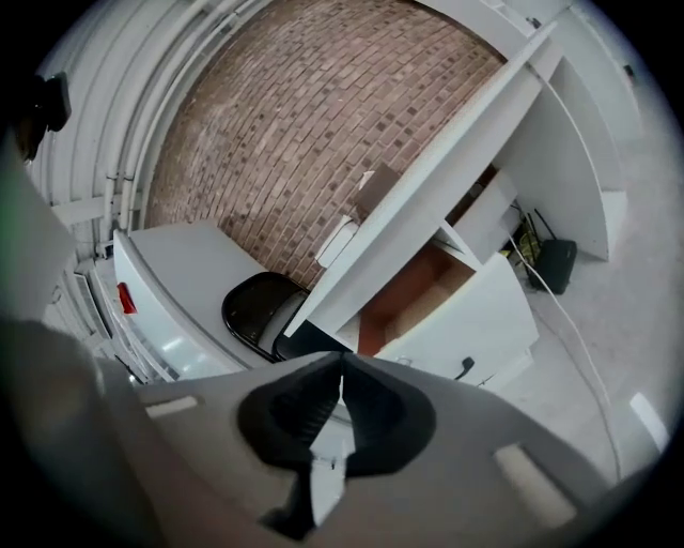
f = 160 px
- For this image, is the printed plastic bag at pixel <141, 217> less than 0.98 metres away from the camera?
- I'd need a view that shows the printed plastic bag, and this one doesn't.
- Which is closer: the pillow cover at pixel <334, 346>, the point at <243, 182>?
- I'd need a view that shows the pillow cover, and this one doesn't.
- Locate any drawer with one point.
- <428, 295>
